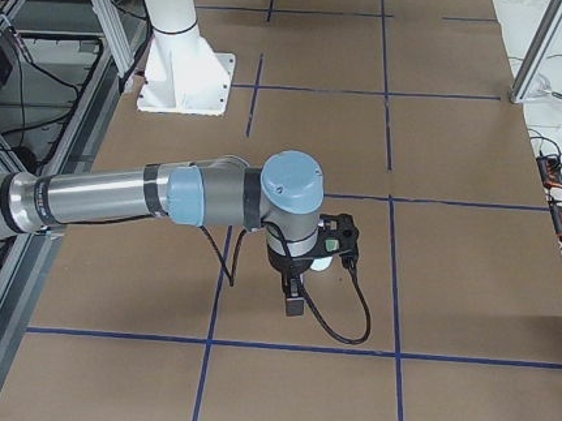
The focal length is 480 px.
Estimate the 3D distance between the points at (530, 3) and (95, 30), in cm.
162.0
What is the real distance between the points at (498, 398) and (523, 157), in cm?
67.0
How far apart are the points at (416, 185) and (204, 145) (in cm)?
59.2
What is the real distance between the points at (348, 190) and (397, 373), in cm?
47.5
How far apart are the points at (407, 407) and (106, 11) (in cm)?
120.9
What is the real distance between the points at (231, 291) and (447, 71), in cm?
98.6
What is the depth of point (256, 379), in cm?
98.0
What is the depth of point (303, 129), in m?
1.386
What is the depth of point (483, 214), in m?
1.220
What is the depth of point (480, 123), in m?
1.400
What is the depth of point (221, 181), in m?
0.592
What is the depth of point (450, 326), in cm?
104.6
